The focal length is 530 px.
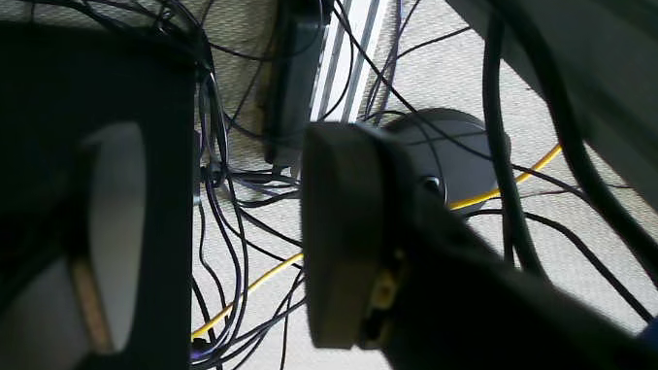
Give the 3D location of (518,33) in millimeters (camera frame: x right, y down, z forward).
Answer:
(78, -64, 240)

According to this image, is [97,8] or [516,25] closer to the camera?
[516,25]

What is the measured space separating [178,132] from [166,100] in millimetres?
60

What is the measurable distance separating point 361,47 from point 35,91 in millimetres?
375

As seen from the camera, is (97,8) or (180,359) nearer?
(180,359)

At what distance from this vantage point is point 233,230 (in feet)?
2.498

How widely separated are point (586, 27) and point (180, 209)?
0.905 ft

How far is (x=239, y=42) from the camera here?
646 millimetres

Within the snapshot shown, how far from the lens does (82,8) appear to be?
579 mm

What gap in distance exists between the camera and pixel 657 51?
19.8 cm

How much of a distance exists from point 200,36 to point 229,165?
0.189 m

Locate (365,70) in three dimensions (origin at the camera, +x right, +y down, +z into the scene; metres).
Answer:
(0.041, -0.142, 0.675)

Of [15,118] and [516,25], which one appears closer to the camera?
[516,25]

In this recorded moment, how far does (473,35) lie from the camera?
0.707 metres

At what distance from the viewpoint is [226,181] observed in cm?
72.1

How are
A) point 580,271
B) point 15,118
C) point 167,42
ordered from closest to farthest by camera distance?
point 15,118 → point 167,42 → point 580,271

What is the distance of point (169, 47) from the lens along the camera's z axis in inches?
23.31

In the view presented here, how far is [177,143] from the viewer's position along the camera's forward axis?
46.2 centimetres

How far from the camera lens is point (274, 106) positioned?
2.245 feet

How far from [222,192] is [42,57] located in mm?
296

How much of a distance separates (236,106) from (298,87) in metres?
0.091

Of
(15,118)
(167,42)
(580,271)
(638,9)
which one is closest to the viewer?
(638,9)

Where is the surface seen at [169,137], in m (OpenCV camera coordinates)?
(-0.146, -0.043, 0.464)
